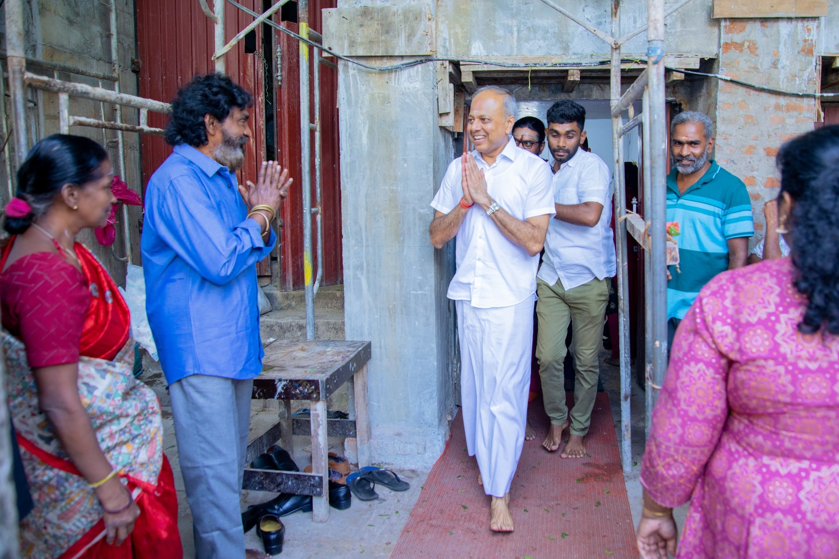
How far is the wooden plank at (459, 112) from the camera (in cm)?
422.3
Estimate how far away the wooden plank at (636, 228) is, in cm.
284.0
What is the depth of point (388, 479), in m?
3.61
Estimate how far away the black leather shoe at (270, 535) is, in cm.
292.8
